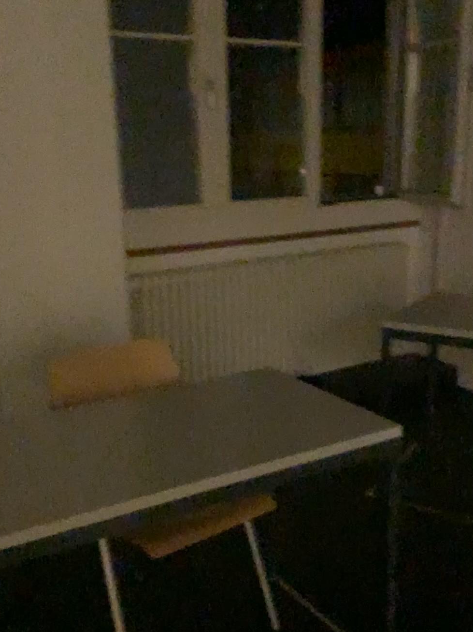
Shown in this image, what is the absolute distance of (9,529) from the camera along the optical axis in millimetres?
1445

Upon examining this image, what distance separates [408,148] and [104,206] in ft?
6.97

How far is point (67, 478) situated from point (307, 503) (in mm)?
1556

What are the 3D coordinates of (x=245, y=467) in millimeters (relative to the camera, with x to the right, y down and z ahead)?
(19, 329, 1681)

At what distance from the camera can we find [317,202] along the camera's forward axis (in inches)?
161

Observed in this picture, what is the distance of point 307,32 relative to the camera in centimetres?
383

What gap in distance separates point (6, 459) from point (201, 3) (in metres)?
2.50

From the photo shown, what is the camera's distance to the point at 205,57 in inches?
140

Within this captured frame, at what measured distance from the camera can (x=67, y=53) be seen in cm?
271

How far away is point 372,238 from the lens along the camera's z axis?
4.21m

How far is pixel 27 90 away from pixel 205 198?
47.3 inches

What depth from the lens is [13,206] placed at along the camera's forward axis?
2.70 metres

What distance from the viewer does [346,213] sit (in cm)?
415

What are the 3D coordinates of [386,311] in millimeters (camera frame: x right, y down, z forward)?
(813, -25, 4185)

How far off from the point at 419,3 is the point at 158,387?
2.88 metres

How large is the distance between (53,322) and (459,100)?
7.92 feet

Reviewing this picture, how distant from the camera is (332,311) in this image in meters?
4.03

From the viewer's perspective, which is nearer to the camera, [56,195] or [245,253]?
[56,195]

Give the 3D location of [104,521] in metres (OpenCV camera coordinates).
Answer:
(-0.26, 0.41, 1.53)
